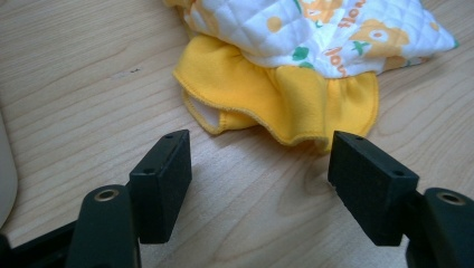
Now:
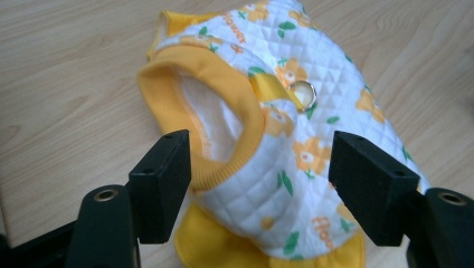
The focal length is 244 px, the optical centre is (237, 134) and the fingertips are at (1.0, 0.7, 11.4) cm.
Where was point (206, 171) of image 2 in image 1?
out of view
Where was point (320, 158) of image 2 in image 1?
[328, 10]
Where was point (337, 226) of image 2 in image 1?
[349, 48]
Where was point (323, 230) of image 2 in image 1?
[334, 55]
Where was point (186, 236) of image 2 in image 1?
[186, 63]
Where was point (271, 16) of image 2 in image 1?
out of view
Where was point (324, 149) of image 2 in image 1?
[331, 2]
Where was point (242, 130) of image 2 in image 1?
out of view
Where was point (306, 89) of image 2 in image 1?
out of view
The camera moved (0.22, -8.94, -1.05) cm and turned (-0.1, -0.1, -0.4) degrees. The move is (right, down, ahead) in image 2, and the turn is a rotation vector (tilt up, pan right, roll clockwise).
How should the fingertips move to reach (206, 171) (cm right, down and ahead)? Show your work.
Same point in image 1: out of view, so can't triangulate
Depth by eye ≈ 10.1 cm
Right of the camera = (x − centre x) × depth / focal length = (206 − 237) × 10.1 / 244 = -1.3 cm
Down from the camera = (y − centre y) × depth / focal length = (171 − 134) × 10.1 / 244 = 1.5 cm
Offset = (right, down, depth) − fingertips = (-1.3, 1.5, 10.1) − (1.0, 0.7, 11.4) = (-2.3, 0.8, -1.3) cm
Between the fingers? maybe
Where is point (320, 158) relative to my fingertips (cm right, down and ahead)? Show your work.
Same point in image 1: (328, 10)
Lens distortion: small
Corrected for the turn = (328, 10) rotated by (0.1, 0.1, 0.4) degrees = (329, 10)
Disparity in y = 10 − 158 = -148 px
Pixels from centre = 10 − 134 = -124 px
Depth = (focal length × move down − pixels from centre × move ahead) / disparity = (244 × (-8.94) − (-124) × (-1.05)) / (-148) = (-2181.36 − 130.2) / (-148) = -2311.56 / (-148) = 15.6 cm
Right of the camera = (x − centre x) × depth / focal length = (320 − 237) × 15.6 / 244 = 5.3 cm
Down from the camera = (y − centre y) × depth / focal length = (158 − 134) × 15.6 / 244 = 1.5 cm
Offset = (right, down, depth) − fingertips = (5.3, 1.5, 15.6) − (1.0, 0.7, 11.4) = (4.3, 0.8, 4.2) cm
Between the fingers? no
